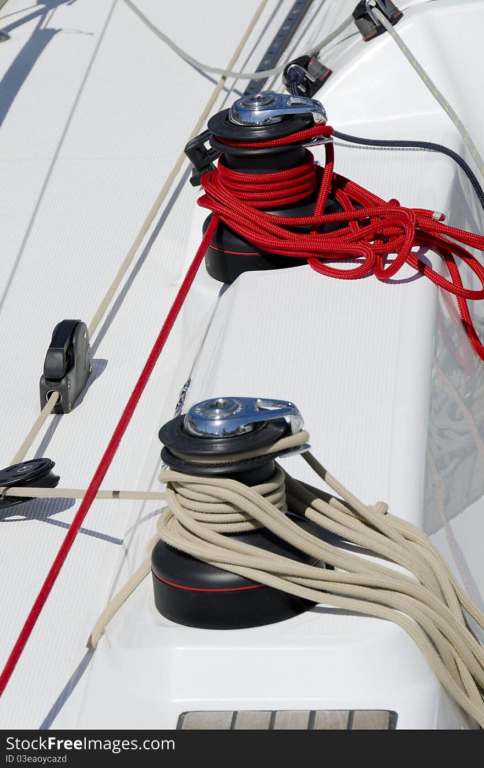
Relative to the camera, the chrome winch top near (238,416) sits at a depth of 1.33 m.
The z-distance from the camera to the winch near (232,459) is 1.30 m.
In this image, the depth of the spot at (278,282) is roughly 1.86 m.
